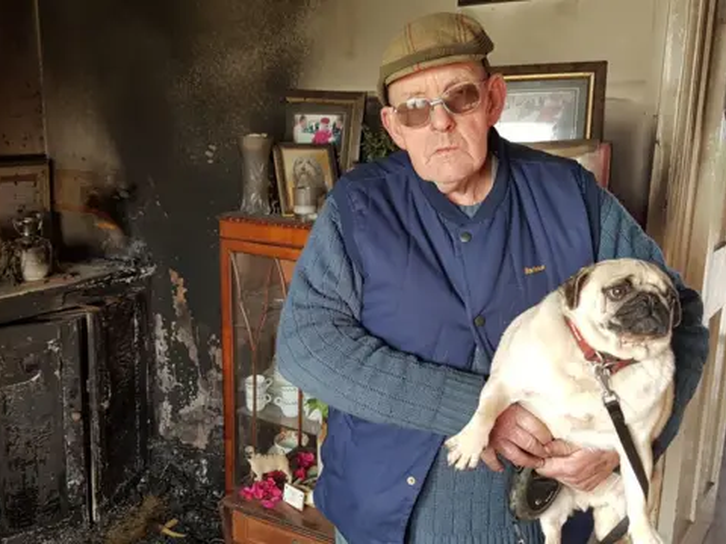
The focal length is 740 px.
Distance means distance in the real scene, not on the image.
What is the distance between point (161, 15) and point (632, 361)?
90.3 inches

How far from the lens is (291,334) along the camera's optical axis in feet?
4.25

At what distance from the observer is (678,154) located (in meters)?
1.98

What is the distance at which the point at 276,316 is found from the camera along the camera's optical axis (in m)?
2.44

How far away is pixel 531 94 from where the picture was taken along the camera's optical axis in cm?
202

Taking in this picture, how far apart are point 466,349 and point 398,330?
0.38ft

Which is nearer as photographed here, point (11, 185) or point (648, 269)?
point (648, 269)

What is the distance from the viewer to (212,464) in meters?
3.07

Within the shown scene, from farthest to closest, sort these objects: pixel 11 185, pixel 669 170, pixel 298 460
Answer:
pixel 11 185, pixel 298 460, pixel 669 170

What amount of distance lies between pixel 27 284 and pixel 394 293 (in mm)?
1910

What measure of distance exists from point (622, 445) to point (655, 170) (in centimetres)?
109

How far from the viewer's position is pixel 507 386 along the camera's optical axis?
1.16 metres

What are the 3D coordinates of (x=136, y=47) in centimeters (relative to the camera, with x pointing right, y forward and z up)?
(-88, 286, 87)

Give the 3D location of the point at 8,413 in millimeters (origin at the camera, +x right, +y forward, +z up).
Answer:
(-1252, 2571, -499)

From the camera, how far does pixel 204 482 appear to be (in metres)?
3.10

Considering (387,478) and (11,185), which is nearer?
(387,478)

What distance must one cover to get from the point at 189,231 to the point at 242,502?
108 cm

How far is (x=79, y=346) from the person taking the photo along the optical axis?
270cm

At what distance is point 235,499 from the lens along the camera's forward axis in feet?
7.98

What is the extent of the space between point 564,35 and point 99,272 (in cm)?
191

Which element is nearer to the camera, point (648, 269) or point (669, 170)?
point (648, 269)

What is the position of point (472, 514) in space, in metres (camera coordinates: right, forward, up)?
(0.19, 1.28, -0.42)

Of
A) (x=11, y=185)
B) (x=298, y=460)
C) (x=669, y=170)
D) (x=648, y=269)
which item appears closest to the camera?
(x=648, y=269)
